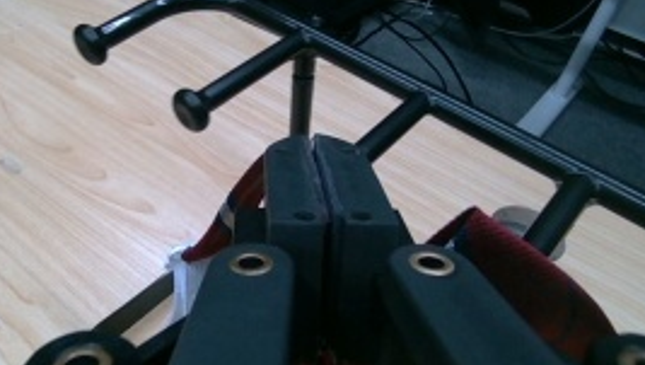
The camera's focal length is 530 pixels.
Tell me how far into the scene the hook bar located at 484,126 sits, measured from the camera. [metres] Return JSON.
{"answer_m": 0.143}

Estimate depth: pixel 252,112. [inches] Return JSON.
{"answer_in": 17.0}

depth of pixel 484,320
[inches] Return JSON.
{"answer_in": 2.5}

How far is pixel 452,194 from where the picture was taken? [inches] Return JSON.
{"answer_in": 15.5}

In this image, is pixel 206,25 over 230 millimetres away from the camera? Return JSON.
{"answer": true}

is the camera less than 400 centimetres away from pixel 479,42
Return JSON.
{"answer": true}

